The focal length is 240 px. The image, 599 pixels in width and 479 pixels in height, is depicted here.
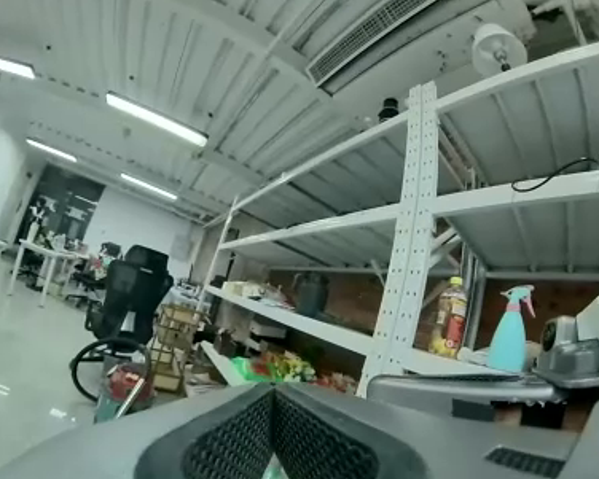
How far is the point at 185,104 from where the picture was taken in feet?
7.994

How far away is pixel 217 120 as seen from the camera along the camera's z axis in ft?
8.599

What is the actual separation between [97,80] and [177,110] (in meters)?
1.085

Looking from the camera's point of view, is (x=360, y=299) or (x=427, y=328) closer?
(x=427, y=328)

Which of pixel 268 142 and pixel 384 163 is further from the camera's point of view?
pixel 268 142

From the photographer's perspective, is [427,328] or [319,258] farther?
[319,258]

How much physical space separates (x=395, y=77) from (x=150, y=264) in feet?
6.925

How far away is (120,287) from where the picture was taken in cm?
144.4

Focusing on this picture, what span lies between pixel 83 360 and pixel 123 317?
55.1cm

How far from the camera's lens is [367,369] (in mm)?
588

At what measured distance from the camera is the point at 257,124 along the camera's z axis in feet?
8.668

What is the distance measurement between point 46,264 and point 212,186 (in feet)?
10.945

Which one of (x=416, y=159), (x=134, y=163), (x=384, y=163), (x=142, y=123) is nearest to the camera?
(x=416, y=159)

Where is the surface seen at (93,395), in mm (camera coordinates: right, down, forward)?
(-1328, 1006, 1037)

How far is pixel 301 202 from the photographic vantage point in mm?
1889

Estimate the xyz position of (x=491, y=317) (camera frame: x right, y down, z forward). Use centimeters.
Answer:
(84.1, 31.4, 88.6)

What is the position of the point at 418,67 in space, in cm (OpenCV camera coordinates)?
(73.0, -103.8, 125.9)

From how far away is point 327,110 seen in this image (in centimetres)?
221.4

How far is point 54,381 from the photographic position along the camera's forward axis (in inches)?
38.92

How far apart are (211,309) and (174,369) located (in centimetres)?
90.2

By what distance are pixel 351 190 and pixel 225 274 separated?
1.492 meters

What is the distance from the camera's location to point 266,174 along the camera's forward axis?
3665mm

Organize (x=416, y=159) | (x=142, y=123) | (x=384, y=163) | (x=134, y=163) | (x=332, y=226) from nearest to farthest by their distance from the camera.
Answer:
1. (x=416, y=159)
2. (x=332, y=226)
3. (x=384, y=163)
4. (x=142, y=123)
5. (x=134, y=163)
